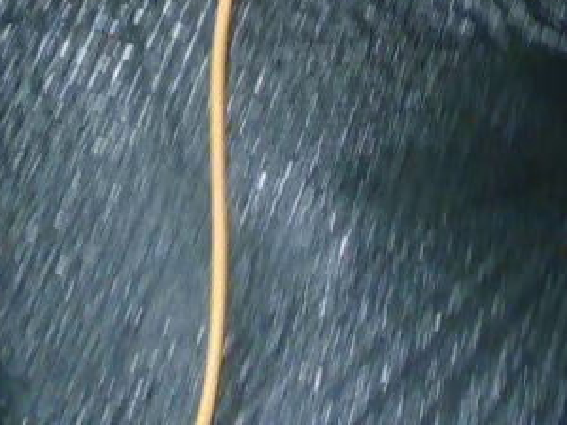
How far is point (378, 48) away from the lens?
1.731 ft

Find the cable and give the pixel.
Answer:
[220,140]

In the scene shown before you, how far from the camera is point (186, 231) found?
50.5 centimetres

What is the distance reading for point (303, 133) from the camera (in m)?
0.517

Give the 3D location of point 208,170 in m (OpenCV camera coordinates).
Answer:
(-0.033, -0.018, 0.513)

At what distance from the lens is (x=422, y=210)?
504mm

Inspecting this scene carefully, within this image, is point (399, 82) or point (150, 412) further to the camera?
point (399, 82)

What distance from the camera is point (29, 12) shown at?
53.3cm

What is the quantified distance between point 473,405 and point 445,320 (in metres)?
0.036

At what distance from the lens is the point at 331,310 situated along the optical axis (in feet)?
1.615

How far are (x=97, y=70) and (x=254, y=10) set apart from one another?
7.7cm

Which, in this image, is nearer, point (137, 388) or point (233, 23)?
point (137, 388)

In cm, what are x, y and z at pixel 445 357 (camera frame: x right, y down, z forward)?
(6.7, 6.0, 48.3)

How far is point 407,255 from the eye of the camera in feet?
1.635

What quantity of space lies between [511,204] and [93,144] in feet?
0.613

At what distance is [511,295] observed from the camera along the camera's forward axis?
1.609 feet

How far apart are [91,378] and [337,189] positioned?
0.428ft
